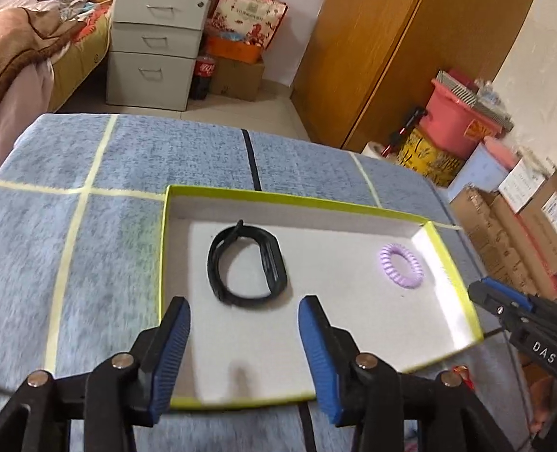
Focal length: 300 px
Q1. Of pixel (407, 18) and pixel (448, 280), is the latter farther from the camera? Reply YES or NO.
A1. NO.

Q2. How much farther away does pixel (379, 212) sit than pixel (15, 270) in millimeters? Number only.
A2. 142

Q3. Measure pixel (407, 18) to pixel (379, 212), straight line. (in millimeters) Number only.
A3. 901

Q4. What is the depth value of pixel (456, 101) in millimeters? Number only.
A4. 829

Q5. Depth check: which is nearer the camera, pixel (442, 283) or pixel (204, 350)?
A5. pixel (204, 350)

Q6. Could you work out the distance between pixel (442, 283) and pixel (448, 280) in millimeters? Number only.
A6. 8

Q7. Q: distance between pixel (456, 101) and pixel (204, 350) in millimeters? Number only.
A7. 1068

